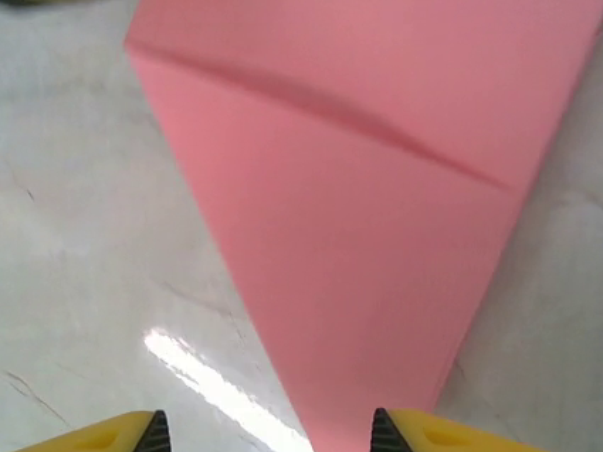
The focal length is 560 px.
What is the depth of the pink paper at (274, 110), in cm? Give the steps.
Actual size ~ 9.9 cm
Edges: (128, 46), (516, 216)
Size in pixels = sqrt((516 - 128)**2 + (216 - 46)**2) = 424 px
Depth = focal length * actual size / size in pixels = 560 * 9.9 / 424 = 13.1 cm
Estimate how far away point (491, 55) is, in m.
0.132
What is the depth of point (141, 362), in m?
0.182
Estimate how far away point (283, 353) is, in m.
0.143
